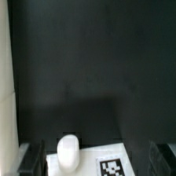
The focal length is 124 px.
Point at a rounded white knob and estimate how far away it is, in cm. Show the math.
Location: (68, 151)
Edges: (57, 154), (79, 154)
Span in pixels = 79 - 57 = 22 px
True span ≈ 1.8 cm
Distance = focal length × true span / span in pixels = 124 × 1.8 / 22 = 10.1 cm
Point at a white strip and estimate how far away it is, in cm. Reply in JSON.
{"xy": [5, 79], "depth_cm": 10.9}
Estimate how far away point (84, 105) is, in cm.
12.8
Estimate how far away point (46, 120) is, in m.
0.13
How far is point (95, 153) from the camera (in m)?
0.13
